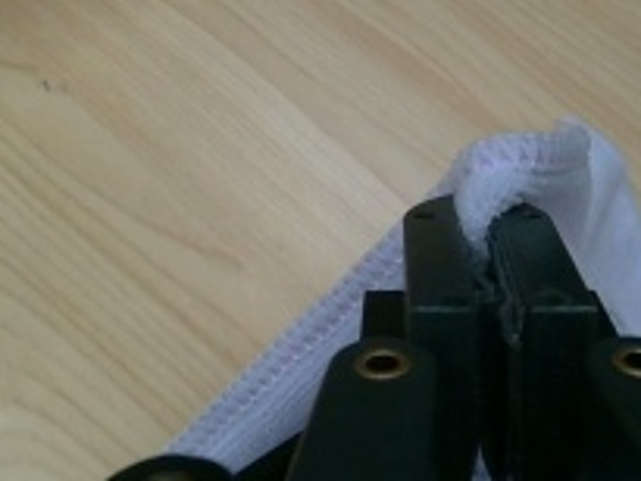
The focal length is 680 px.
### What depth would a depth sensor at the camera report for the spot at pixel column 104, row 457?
7.8 inches.

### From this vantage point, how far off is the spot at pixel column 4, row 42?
10.6 inches.

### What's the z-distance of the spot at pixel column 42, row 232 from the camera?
9.1 inches.

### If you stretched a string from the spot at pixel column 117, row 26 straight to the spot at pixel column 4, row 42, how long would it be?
1.6 inches.

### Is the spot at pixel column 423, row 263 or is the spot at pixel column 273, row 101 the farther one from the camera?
The spot at pixel column 273, row 101.

